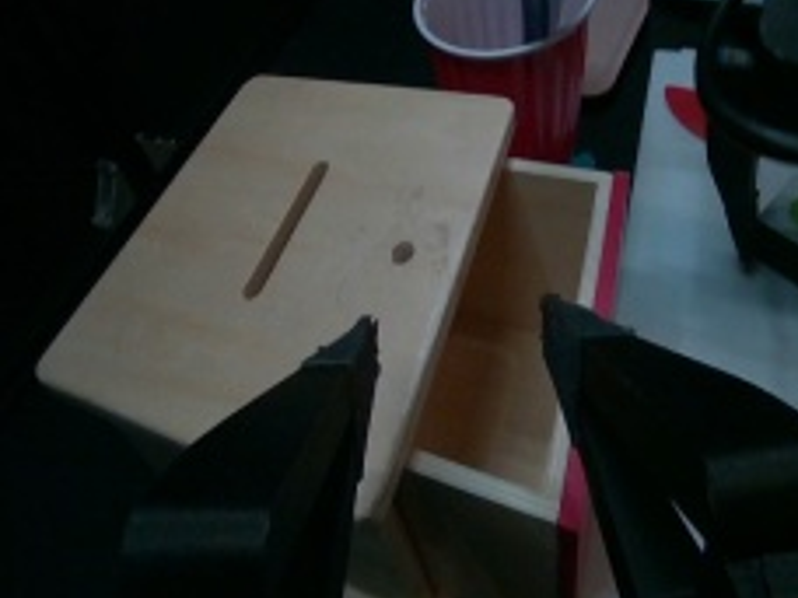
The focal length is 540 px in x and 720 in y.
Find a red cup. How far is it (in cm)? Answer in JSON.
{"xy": [467, 8], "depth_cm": 29.9}
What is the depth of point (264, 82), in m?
0.26
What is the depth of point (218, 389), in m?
0.17
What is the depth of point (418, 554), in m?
0.19
